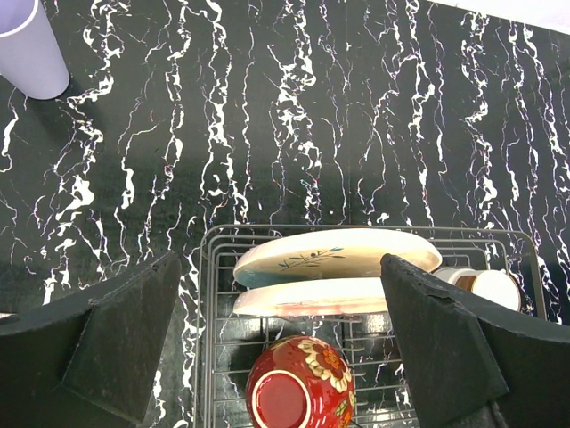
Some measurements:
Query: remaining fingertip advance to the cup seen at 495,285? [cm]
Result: 12.1 cm ahead.
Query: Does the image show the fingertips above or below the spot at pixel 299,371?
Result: In the image, the fingertips are above the spot at pixel 299,371.
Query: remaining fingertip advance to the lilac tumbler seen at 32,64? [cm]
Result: 27.2 cm ahead.
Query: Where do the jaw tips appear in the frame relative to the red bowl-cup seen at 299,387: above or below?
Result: The jaw tips appear above the red bowl-cup seen at 299,387 in the frame.
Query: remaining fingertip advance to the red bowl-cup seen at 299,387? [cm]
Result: 0.6 cm ahead.
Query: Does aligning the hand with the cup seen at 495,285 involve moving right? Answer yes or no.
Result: Yes
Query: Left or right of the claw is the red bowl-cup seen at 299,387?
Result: Right, that's it.
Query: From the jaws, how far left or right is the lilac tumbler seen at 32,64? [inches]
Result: 10.5 in to the left or so.
